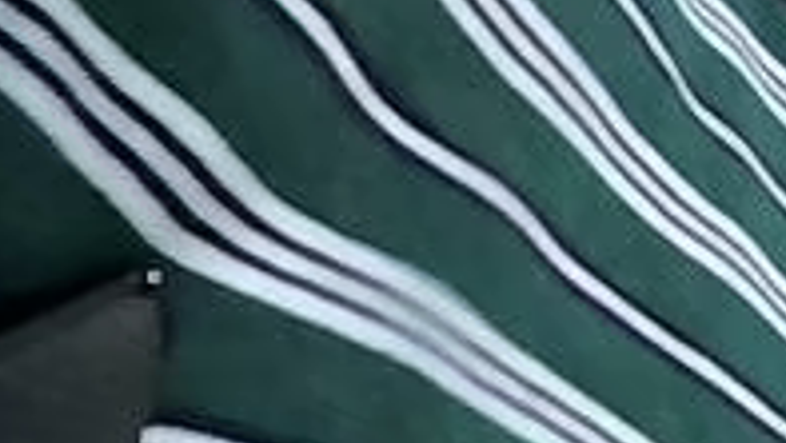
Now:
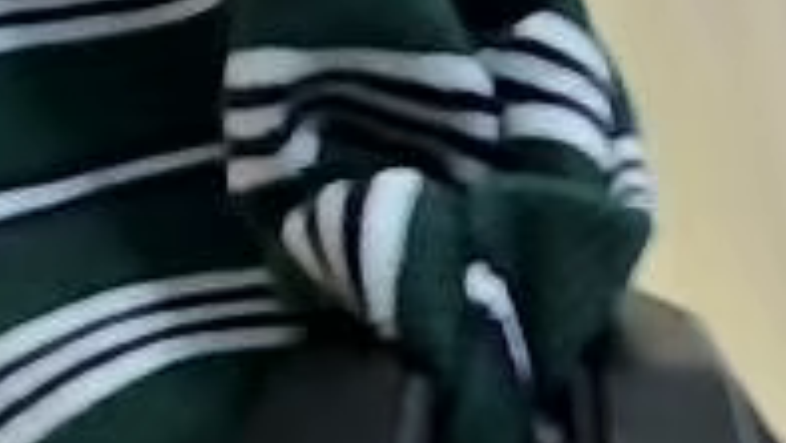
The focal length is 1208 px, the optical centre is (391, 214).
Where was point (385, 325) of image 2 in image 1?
moved
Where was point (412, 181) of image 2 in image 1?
moved
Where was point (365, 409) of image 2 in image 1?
on the gripper
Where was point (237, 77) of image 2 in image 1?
moved
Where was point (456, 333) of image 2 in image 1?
moved
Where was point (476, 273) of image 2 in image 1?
moved
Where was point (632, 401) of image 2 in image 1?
on the gripper
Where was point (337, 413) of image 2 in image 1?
on the gripper
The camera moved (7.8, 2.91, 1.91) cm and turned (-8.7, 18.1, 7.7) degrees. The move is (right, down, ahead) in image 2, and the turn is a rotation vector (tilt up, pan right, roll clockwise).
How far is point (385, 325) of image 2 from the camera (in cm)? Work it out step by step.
In image 1: it moved, so can't triangulate
Depth by eye ≈ 7.6 cm
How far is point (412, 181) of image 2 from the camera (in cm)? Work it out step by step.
In image 1: it moved, so can't triangulate
Depth by eye ≈ 7.9 cm
